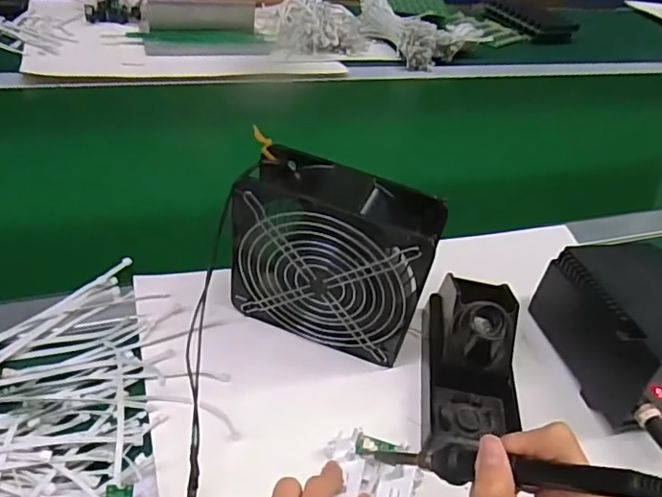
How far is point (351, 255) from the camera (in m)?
0.416
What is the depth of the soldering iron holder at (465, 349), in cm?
44.9
